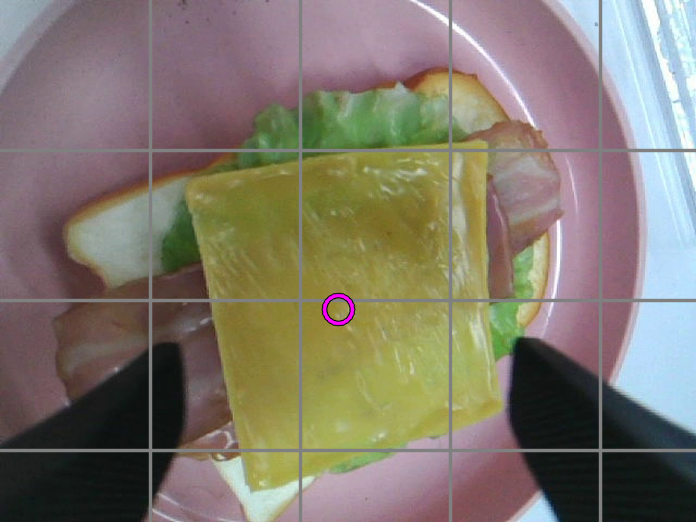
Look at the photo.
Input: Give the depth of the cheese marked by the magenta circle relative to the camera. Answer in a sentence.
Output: As far as I can tell, the cheese marked by the magenta circle is 13.3 cm from the camera.
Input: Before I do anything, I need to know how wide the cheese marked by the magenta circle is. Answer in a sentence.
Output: Width-wise, the cheese marked by the magenta circle comes in at 7.1 cm.
